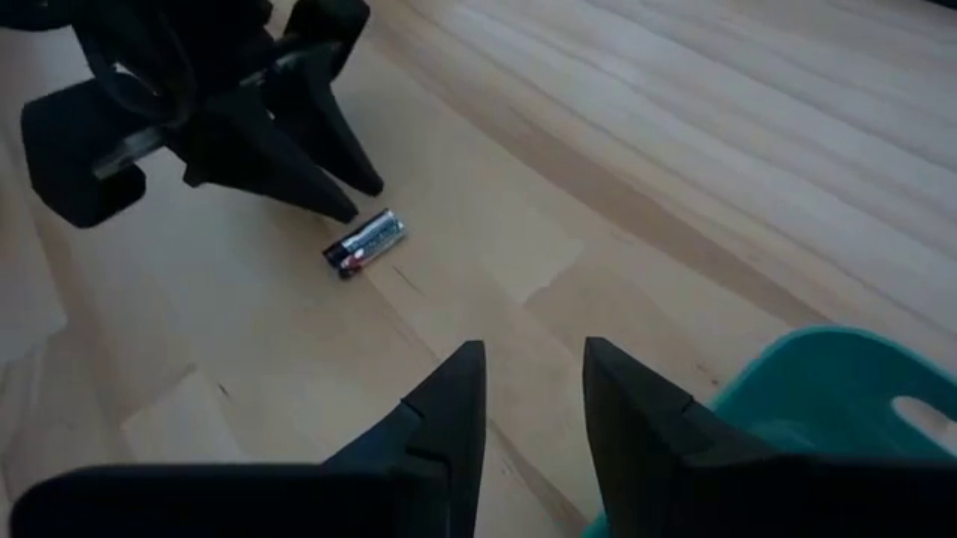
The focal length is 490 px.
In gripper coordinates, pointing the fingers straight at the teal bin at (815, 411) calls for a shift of 0.110 m to the right and 0.053 m down.
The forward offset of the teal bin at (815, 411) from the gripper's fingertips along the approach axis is 0.050 m.
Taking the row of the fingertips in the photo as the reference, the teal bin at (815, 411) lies below it.
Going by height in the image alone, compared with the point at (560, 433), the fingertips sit higher.
